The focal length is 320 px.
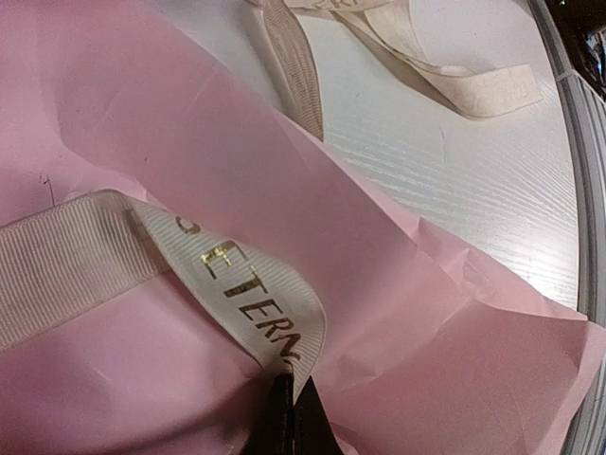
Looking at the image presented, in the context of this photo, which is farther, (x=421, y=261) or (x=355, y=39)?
(x=355, y=39)

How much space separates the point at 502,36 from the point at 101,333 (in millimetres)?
301

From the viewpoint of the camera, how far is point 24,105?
0.274 ft

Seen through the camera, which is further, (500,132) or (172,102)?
(500,132)

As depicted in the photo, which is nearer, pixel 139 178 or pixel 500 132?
pixel 139 178

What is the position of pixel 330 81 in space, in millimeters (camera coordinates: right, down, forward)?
(15, -58, 125)

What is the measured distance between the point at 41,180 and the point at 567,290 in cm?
28.2

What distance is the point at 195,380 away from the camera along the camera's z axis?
0.263 feet

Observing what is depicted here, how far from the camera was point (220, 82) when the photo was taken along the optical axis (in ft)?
0.360

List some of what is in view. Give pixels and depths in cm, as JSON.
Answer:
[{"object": "paper", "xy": [143, 142], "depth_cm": 9.7}, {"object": "cream ribbon", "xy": [238, 285], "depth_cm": 8.8}]

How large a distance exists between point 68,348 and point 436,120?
0.170m

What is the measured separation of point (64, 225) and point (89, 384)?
0.045 metres

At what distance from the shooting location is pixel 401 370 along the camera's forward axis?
0.326 feet

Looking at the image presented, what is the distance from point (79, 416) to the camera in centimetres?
6.5

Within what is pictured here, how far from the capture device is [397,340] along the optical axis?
0.101 meters

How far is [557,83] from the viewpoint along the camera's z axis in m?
0.209

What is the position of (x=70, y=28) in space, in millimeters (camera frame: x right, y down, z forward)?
(-91, -78, 93)

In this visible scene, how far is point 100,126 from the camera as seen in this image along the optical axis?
93mm
